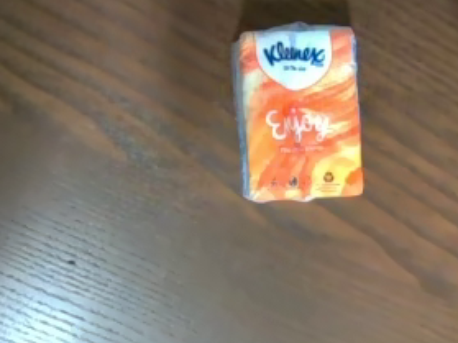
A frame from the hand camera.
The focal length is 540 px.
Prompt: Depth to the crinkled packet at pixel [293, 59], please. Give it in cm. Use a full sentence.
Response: The camera is separated from the crinkled packet at pixel [293, 59] by 23.1 centimetres.

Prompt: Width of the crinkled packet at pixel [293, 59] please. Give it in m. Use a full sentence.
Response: The breadth of the crinkled packet at pixel [293, 59] is about 0.055 metres.

